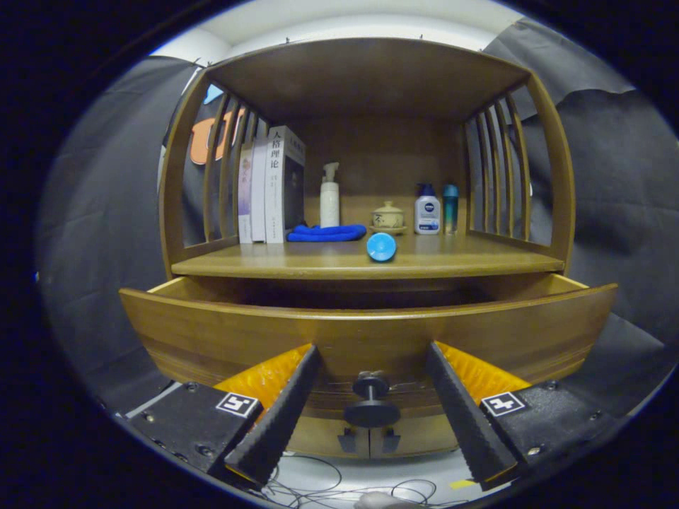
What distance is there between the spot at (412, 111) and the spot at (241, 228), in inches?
Roughly 20.3 inches.
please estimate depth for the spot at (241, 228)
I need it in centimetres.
It's 46.1 centimetres away.
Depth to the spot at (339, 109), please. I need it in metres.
Close to 0.455 metres.
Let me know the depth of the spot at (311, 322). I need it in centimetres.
14.5 centimetres from the camera.
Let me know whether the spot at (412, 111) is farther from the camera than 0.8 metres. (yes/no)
no
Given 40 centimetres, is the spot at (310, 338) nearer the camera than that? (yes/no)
yes
